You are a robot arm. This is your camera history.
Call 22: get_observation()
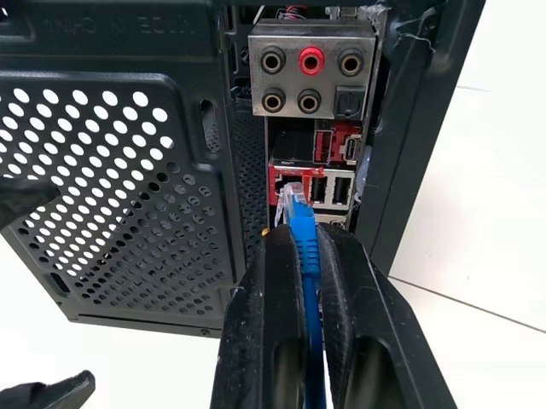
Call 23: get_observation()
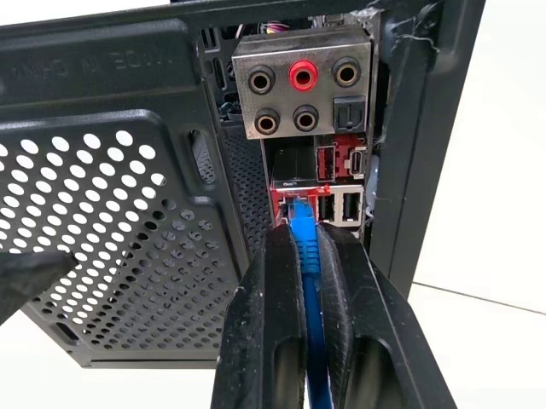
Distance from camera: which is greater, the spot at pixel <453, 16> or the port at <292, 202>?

port at <292, 202>

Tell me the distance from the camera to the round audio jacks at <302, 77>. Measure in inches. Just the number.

3.8

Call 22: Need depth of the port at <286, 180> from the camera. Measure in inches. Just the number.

5.3

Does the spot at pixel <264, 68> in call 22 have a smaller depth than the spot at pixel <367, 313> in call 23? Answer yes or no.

No.

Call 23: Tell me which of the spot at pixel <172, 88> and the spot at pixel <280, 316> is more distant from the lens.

spot at pixel <172, 88>

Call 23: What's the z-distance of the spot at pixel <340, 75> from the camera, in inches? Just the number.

3.6

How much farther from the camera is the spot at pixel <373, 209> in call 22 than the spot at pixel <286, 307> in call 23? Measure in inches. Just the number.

2.8

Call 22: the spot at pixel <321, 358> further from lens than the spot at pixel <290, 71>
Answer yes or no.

No.

